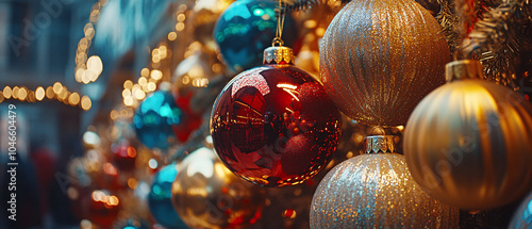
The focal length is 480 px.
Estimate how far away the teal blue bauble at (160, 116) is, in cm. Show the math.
Endpoints: (160, 90), (160, 149)
Actual size: about 11.7 cm
Size in the image = 149 - 90 = 59 px
Depth = focal length * actual size / size in the image = 480 * 11.7 / 59 = 95.2 cm
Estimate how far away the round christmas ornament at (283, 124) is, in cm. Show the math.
Endpoints: (233, 78), (317, 173)
Actual size: about 11.6 cm
Size in the image = sqrt((317 - 233)^2 + (173 - 78)^2) = 127 px
Depth = focal length * actual size / size in the image = 480 * 11.6 / 127 = 43.8 cm
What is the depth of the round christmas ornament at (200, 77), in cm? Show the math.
Endpoints: (215, 53), (179, 107)
Actual size: about 11.8 cm
Size in the image = sqrt((215 - 179)^2 + (107 - 53)^2) = 65 px
Depth = focal length * actual size / size in the image = 480 * 11.8 / 65 = 87.1 cm
